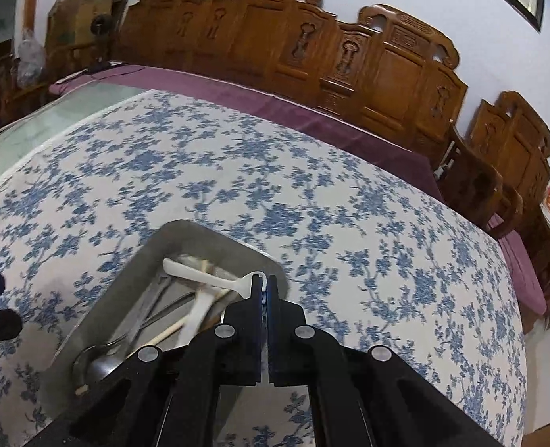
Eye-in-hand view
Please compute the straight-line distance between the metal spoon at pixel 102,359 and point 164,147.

~0.335 metres

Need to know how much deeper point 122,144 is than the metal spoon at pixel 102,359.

~0.213 metres

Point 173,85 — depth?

~0.909 metres

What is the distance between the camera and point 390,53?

~0.824 metres

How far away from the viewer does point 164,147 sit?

~0.368 metres

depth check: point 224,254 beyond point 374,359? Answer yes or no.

yes

